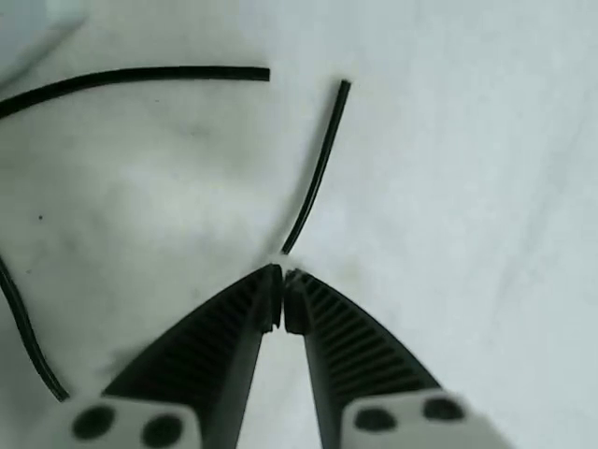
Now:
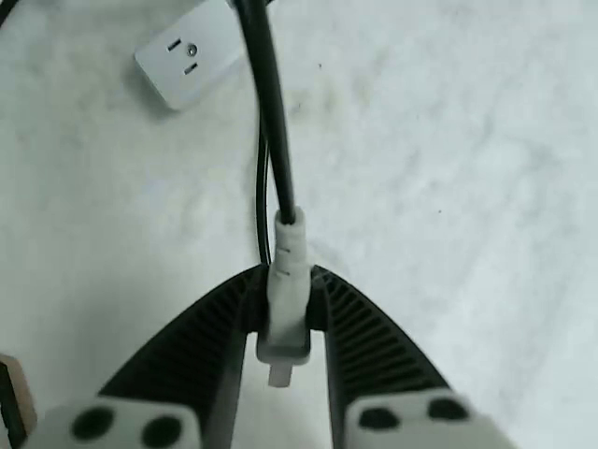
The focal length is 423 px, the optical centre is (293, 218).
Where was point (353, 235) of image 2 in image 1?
hidden
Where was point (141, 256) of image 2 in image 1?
out of view
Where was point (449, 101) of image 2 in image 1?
[220, 231]
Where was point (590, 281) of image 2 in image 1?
hidden
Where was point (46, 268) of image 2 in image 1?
out of view
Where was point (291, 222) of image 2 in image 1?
moved
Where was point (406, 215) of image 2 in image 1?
hidden
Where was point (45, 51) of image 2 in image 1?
out of view
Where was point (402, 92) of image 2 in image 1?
[158, 228]
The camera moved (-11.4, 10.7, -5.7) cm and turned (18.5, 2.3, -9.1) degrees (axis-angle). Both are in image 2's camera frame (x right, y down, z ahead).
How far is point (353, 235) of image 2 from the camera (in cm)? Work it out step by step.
Same point in image 1: hidden, so can't triangulate
Depth ~ 21.7 cm
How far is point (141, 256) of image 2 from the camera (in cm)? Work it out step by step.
Same point in image 1: out of view, so can't triangulate
Depth ~ 22.3 cm
